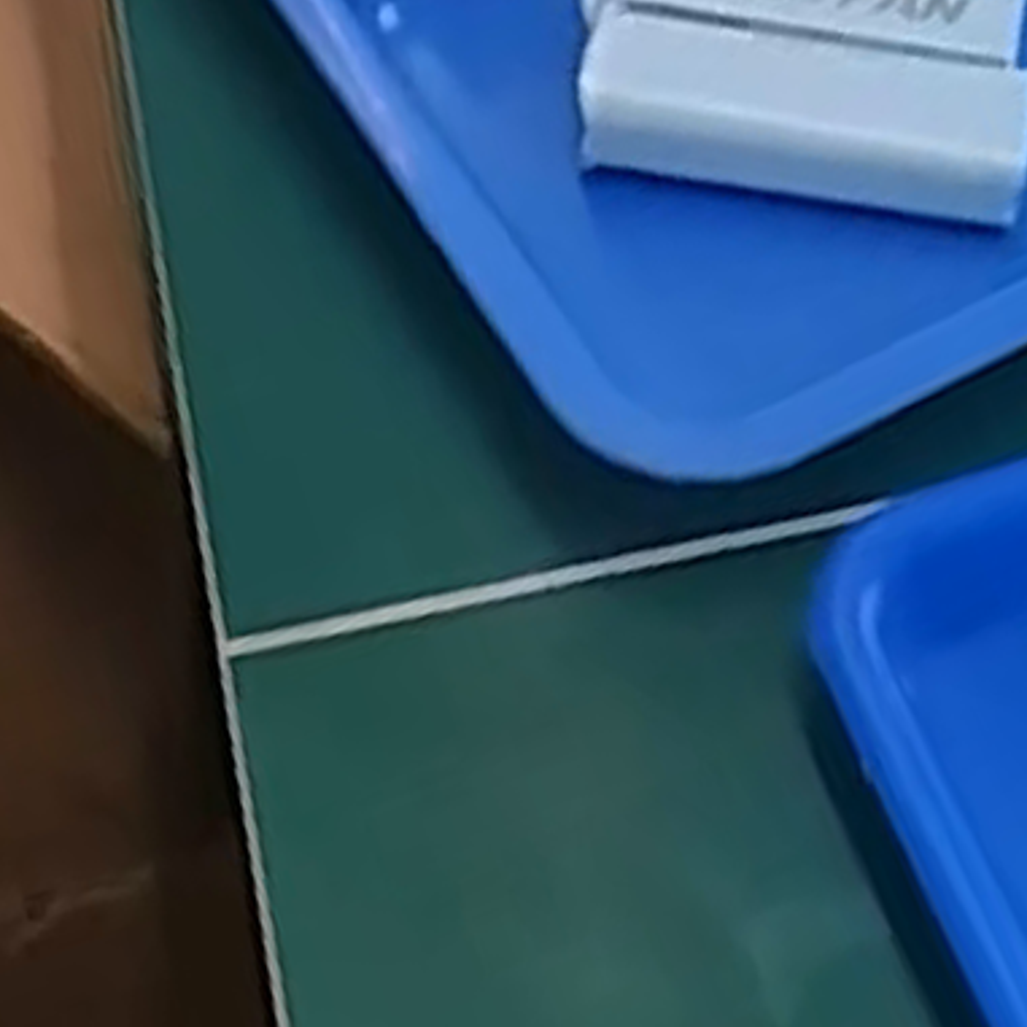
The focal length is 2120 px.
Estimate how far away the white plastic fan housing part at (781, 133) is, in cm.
48.6
